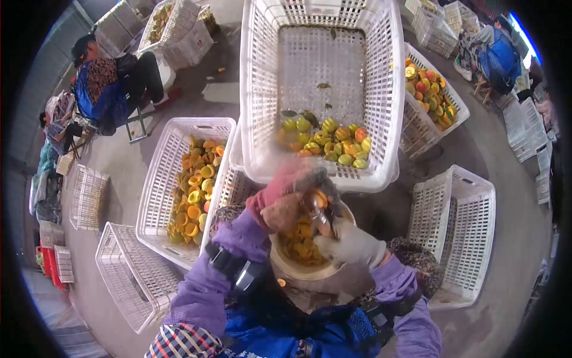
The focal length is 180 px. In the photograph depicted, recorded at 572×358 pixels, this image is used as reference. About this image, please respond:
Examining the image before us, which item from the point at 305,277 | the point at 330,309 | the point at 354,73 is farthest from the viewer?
the point at 354,73

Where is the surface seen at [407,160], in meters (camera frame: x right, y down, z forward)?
(0.590, -0.101, 0.738)

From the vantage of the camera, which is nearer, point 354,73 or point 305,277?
point 305,277

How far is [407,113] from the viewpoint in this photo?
60.8 centimetres

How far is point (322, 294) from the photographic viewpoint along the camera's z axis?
0.646 metres

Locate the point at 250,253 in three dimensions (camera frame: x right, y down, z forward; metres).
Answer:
(-0.056, 0.116, 0.278)

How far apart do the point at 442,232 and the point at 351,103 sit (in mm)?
540

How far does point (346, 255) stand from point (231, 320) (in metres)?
0.279

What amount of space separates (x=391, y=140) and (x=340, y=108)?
288mm

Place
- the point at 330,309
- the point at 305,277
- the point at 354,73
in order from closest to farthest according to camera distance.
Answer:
the point at 330,309 < the point at 305,277 < the point at 354,73

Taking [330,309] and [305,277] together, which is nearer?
[330,309]

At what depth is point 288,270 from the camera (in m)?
0.499

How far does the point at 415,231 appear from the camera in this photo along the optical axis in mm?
624

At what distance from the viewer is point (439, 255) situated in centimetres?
38.1

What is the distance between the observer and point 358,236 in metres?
0.264

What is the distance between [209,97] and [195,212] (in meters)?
0.764

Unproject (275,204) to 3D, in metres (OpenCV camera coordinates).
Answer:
(-0.014, 0.032, 0.263)

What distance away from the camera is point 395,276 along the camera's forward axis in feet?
0.770

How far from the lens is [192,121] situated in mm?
602

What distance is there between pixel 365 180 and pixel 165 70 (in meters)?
1.414

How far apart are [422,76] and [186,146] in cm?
113.1

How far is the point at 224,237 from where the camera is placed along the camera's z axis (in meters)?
0.261
